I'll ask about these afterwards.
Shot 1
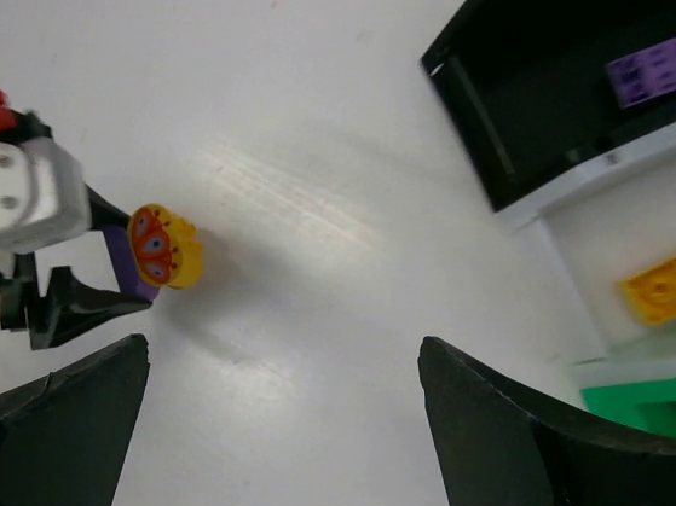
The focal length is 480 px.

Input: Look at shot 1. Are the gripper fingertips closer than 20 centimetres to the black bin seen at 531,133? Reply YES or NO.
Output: NO
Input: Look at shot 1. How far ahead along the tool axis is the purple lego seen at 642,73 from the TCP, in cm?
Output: about 21.1 centimetres
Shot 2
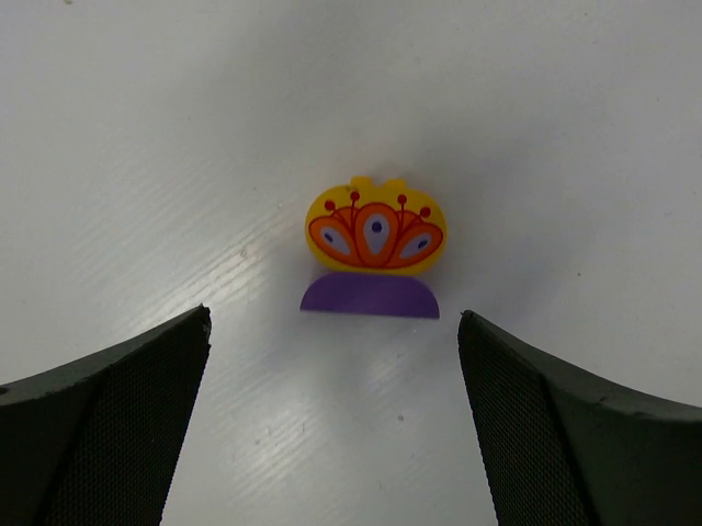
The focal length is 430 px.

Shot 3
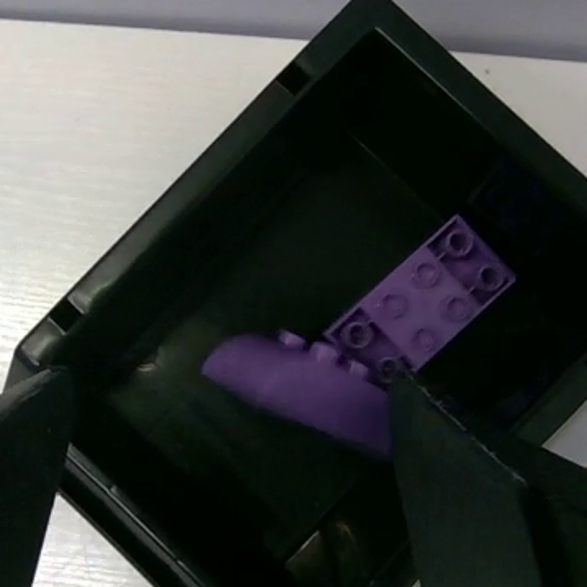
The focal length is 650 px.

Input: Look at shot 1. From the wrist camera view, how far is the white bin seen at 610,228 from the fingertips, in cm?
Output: about 27.2 centimetres
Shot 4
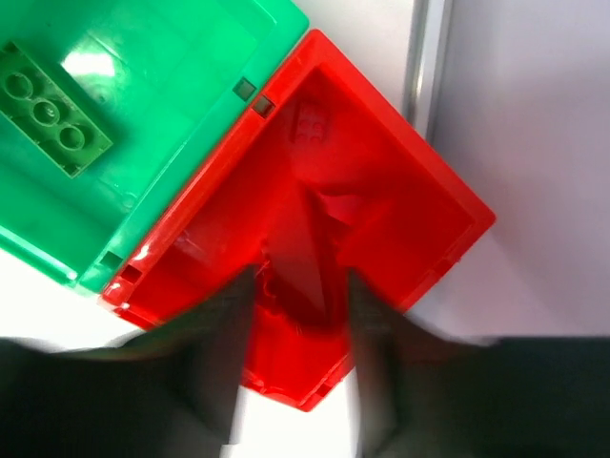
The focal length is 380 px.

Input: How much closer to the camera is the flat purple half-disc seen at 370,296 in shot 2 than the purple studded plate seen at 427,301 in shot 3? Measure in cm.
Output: 3.2 centimetres
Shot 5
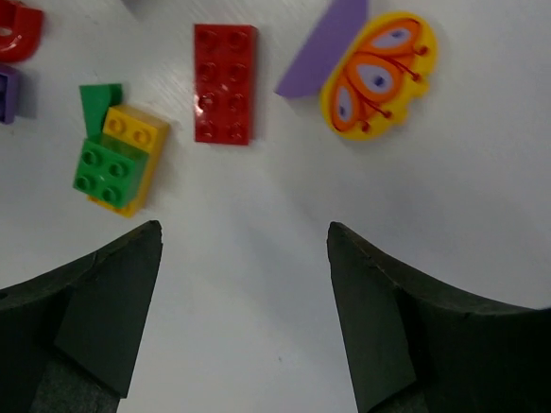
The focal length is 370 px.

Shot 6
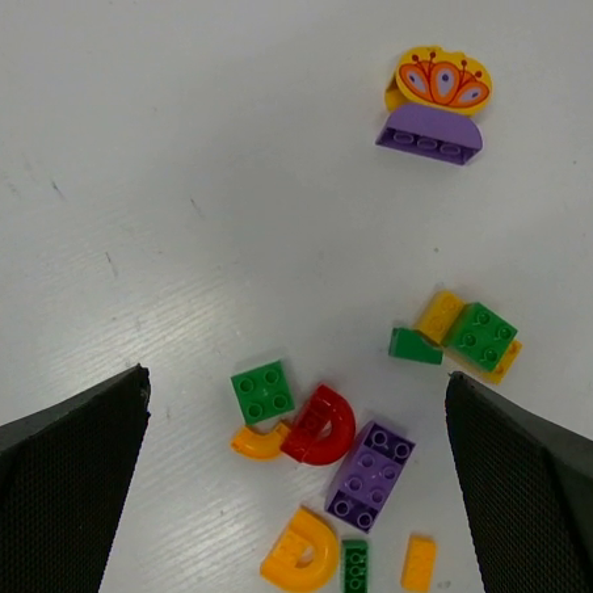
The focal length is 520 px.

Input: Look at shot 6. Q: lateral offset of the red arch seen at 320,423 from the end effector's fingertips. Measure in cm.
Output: right 0.8 centimetres
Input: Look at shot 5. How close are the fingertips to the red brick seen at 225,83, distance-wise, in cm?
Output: about 8.9 centimetres
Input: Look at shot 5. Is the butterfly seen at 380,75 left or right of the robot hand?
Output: right
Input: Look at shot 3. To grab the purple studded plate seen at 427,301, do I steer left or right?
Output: right
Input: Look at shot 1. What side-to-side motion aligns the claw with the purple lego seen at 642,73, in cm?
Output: right 21.8 centimetres
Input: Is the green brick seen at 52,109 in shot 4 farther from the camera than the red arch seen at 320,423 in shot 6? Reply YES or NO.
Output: NO
